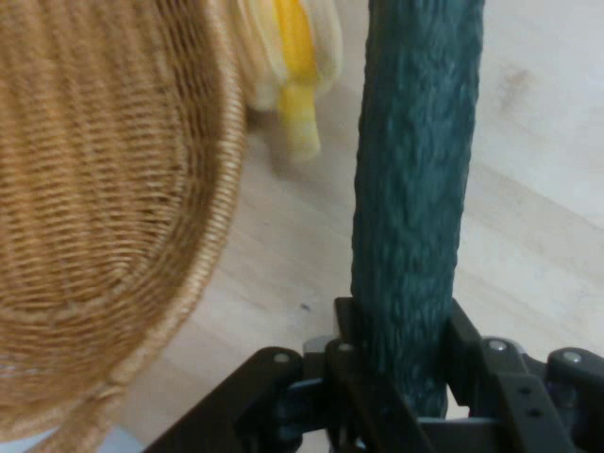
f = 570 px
**Question:** What is the depth separation between point (458,350) and point (228,192), the farther of the two? Use centimetres. Roughly is fine. Use a full sentence.
**Answer:** From the viewpoint, point (228,192) is farther than point (458,350) by approximately 7cm.

**Question:** Point (37,68) — depth? Use centimetres. Roughly is fine. Use a full sentence.
**Answer:** The image puts point (37,68) at a depth of 31cm.

**Question:** Given point (396,405) and point (453,232), return the one closer to the camera. Use a full sentence.
**Answer:** Point (396,405) and point (453,232) differ in depth, and the closer of them is point (396,405).

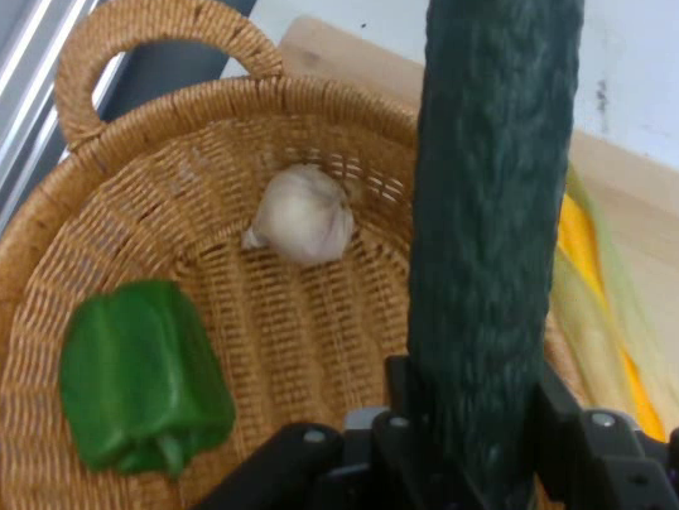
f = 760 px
**Question:** Point (258,169) — depth? Use centimetres. Roughly is fine. Use a full sentence.
**Answer:** The image puts point (258,169) at a depth of 39cm.

**Question:** Given point (521,109) and point (221,121), return the one closer to the camera. Use a full sentence.
**Answer:** Point (521,109) and point (221,121) differ in depth, and the closer of them is point (521,109).

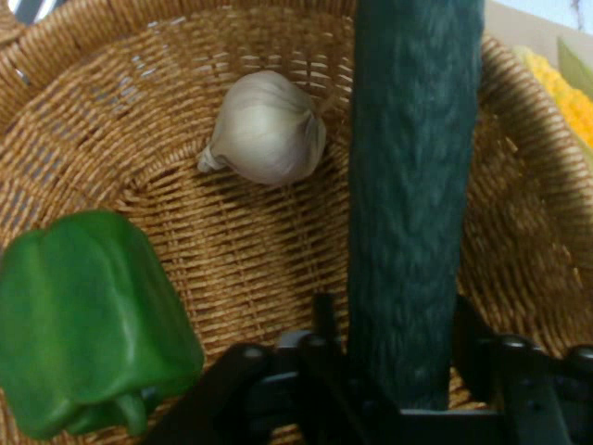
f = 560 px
**Question:** Point (288,157) — depth? Use centimetres. Roughly is fine. Use a full sentence.
**Answer:** The image puts point (288,157) at a depth of 23cm.

**Question:** Given point (444,268) and point (553,68), return the one closer to the camera. Use a full sentence.
**Answer:** Point (444,268) and point (553,68) differ in depth, and the closer of them is point (444,268).

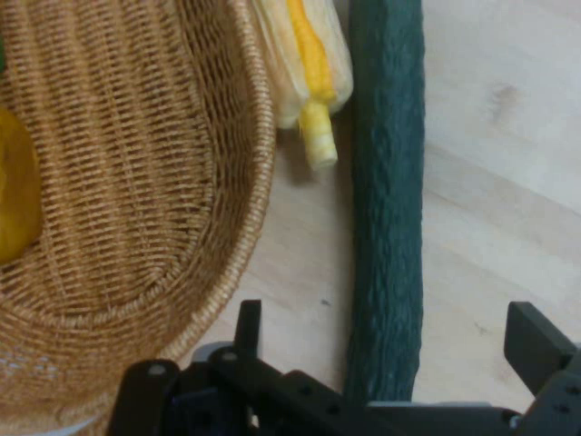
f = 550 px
**Question:** Point (354,270) — depth? Use centimetres. Roughly is fine. Use a full sentence.
**Answer:** The image puts point (354,270) at a depth of 31cm.

**Question:** Given point (365,220) and point (96,230), return the one closer to the camera. Use a full sentence.
**Answer:** Point (365,220) and point (96,230) differ in depth, and the closer of them is point (365,220).

